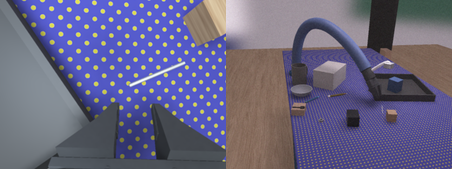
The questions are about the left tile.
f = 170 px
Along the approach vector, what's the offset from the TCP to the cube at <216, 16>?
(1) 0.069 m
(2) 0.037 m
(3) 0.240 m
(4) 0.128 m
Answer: (1)
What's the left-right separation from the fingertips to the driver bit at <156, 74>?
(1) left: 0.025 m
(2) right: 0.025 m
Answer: (2)
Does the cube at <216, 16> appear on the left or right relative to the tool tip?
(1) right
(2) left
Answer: (1)
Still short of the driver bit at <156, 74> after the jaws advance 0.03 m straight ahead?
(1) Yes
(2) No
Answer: (1)
